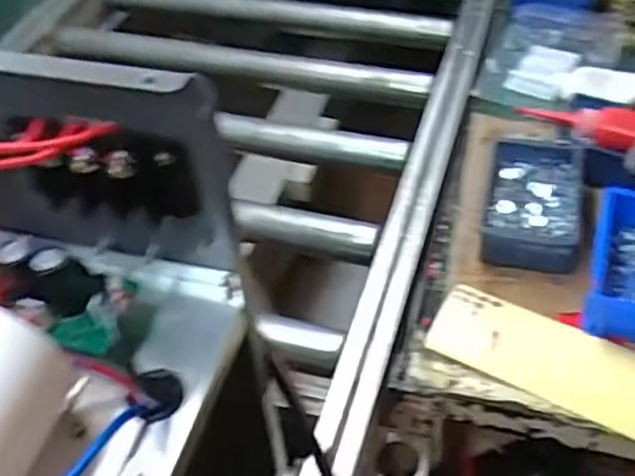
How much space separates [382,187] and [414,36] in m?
0.31

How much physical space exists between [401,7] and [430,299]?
64.6 cm

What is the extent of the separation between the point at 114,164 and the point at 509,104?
65.7 centimetres

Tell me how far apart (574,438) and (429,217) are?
0.901 feet

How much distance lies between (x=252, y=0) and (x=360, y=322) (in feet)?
2.18

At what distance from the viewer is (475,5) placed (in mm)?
1115

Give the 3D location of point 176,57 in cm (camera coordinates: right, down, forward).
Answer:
(-20.6, -26.3, 105.2)

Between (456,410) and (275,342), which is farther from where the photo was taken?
(275,342)

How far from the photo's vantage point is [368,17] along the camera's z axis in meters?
1.12

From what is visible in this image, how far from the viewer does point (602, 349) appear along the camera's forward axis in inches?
24.27

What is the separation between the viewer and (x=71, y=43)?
1.12 metres

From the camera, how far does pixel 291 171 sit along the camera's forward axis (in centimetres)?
113.8

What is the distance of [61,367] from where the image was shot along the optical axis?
32.0 cm

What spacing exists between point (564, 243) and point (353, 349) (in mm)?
220

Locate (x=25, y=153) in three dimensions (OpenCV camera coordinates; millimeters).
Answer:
(-122, -36, 303)

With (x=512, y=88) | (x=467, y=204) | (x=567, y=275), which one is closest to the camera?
(x=567, y=275)

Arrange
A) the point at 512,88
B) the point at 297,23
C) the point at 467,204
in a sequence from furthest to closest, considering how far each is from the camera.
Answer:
1. the point at 297,23
2. the point at 512,88
3. the point at 467,204

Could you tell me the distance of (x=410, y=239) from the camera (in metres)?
0.76

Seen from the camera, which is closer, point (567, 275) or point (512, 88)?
point (567, 275)

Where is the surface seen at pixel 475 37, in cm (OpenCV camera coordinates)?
(23.7, -30.1, 106.5)

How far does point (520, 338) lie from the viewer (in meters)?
0.62

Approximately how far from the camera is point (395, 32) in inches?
43.56

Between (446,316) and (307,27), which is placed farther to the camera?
(307,27)
